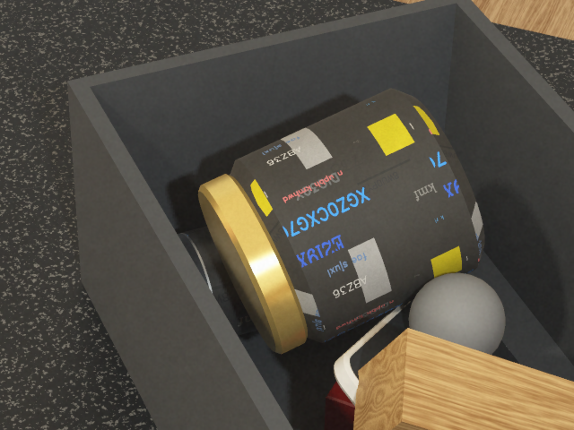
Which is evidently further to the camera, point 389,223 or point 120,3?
point 120,3

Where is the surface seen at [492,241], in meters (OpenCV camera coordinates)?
(0.101, 0.013, 0.901)

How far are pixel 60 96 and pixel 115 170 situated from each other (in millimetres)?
247

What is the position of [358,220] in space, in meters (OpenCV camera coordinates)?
(0.029, 0.002, 0.737)

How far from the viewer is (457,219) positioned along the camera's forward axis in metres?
0.75

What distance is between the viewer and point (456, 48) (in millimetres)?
887

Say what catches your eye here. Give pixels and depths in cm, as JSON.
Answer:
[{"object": "jar", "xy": [343, 219], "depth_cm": 73.6}]

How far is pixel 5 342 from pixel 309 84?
0.618ft

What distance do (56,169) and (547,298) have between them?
0.27 metres

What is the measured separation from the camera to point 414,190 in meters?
0.74

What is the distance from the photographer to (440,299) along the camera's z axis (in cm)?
74.1

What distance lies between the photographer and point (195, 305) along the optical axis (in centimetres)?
70.8

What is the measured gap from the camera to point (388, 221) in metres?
0.74

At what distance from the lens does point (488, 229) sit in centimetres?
90.3

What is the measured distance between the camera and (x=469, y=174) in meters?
0.91

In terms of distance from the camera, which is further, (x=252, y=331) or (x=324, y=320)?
(x=252, y=331)

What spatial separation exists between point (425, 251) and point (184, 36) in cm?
35.5

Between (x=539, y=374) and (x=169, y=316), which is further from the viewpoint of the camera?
(x=169, y=316)
